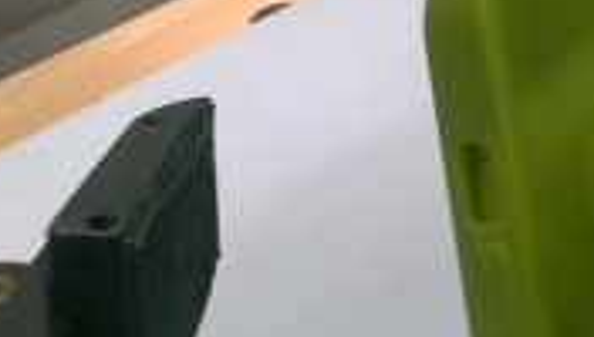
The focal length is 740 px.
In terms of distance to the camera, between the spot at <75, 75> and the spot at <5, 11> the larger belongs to the spot at <5, 11>.
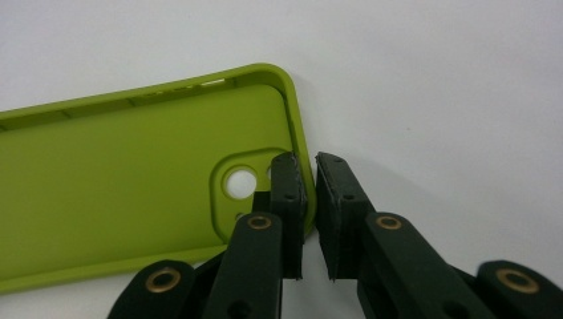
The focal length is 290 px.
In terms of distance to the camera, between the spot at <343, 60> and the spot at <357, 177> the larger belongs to the spot at <343, 60>.
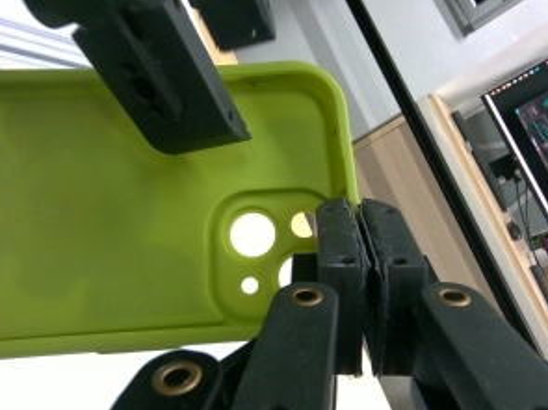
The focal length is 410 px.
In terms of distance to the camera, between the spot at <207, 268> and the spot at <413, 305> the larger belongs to the spot at <207, 268>.
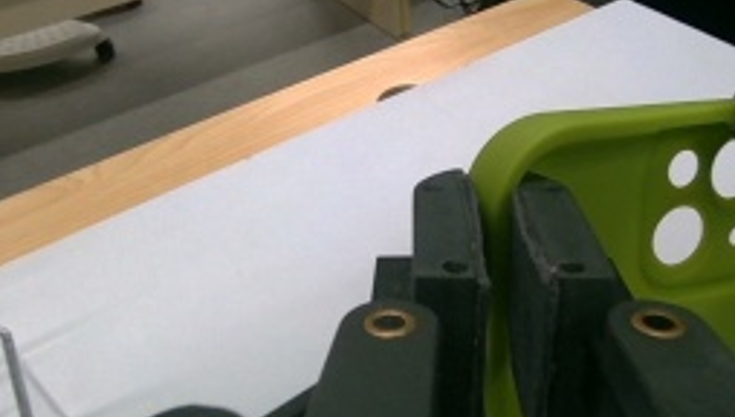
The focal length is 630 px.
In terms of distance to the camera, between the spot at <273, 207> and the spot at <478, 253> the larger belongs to the spot at <273, 207>.
